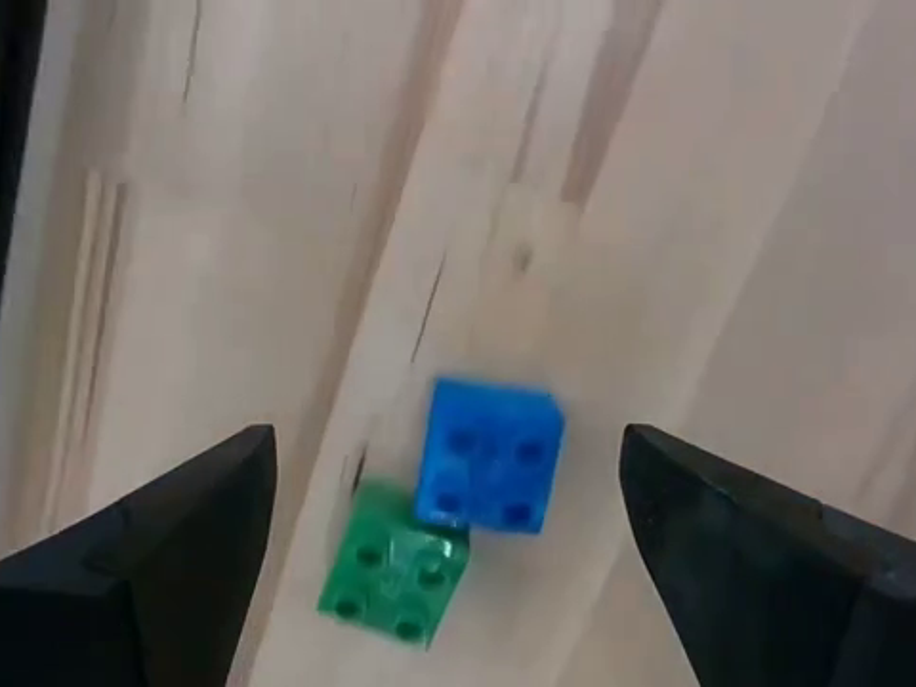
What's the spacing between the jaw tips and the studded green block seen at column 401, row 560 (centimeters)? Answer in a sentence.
The separation between the fingertips and the studded green block seen at column 401, row 560 measures 5.4 centimeters.
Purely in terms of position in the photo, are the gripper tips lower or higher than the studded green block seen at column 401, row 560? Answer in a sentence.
The gripper tips are higher in the photo.
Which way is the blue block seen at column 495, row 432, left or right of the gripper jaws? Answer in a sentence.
Compared with the jaws, the blue block seen at column 495, row 432 is off to the right.
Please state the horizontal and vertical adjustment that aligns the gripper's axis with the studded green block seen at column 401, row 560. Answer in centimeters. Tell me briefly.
You'd move 1.0 centimeters left and 4.5 centimeters down.
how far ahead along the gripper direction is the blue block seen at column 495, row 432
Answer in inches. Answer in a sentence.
Moving straight along its axis, the tool tip reaches the level of the blue block seen at column 495, row 432 after 1.2 inches.
